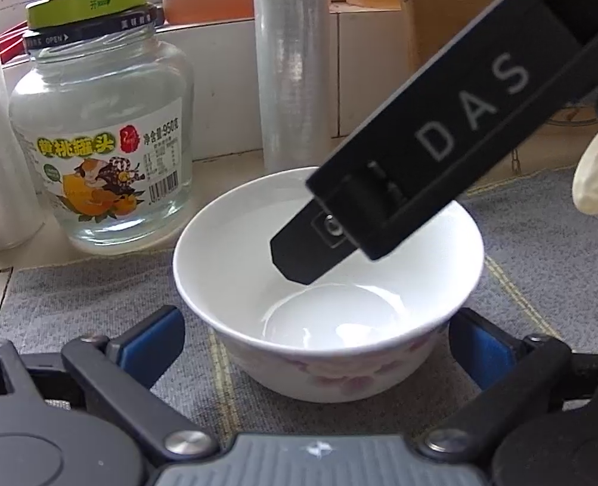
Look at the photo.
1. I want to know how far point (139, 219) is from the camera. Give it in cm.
24 centimeters
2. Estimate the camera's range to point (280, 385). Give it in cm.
14 centimeters
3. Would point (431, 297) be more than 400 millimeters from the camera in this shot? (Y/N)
N
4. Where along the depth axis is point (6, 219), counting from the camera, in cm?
25 centimeters
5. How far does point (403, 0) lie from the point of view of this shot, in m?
0.26 meters
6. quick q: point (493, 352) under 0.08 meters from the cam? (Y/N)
N
